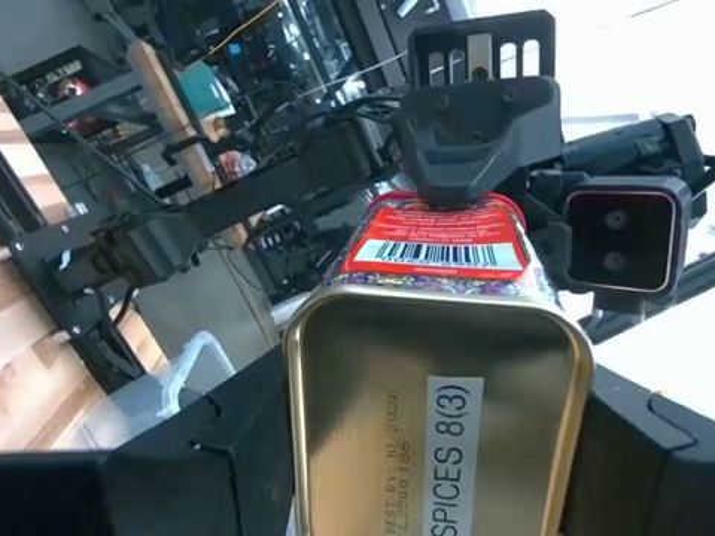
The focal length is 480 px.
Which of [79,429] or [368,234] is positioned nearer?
[368,234]

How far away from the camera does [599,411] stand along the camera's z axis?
0.071m

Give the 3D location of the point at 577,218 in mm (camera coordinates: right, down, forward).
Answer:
(98, -22, 212)

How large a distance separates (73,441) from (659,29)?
371.0 centimetres

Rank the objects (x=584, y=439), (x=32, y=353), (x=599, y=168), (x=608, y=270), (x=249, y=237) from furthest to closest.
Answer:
(x=249, y=237), (x=32, y=353), (x=599, y=168), (x=608, y=270), (x=584, y=439)

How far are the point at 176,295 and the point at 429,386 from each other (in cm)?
323.2

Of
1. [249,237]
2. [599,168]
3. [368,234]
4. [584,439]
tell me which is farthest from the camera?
[249,237]

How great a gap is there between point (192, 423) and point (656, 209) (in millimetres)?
200

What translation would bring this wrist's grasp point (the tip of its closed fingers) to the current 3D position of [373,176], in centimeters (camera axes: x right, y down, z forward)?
(0.5, -12.4, 44.2)

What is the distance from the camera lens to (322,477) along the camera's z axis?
0.289 feet

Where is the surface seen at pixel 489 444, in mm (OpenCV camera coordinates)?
(22, 30, 81)

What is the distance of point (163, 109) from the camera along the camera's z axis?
5.690 feet

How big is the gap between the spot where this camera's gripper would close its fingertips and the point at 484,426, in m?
0.031

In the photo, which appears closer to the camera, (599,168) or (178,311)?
(599,168)

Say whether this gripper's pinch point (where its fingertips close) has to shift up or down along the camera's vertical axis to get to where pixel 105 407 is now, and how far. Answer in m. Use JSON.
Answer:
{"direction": "down", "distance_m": 0.141}

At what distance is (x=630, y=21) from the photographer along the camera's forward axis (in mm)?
3095

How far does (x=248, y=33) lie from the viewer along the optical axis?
4.283 m

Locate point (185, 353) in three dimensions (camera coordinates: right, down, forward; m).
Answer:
(-0.179, 0.089, 0.507)

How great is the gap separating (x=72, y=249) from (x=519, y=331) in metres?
0.615

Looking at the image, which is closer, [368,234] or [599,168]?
[368,234]

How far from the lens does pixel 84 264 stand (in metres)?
0.555

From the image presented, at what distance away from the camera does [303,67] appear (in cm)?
431.9

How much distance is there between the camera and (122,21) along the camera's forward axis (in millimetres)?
4577

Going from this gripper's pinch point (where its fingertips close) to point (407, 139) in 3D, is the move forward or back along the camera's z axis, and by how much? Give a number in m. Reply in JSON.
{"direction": "forward", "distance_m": 0.065}

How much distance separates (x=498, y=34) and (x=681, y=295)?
598mm

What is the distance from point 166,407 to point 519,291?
1.340 feet

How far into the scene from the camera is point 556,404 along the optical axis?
0.076m
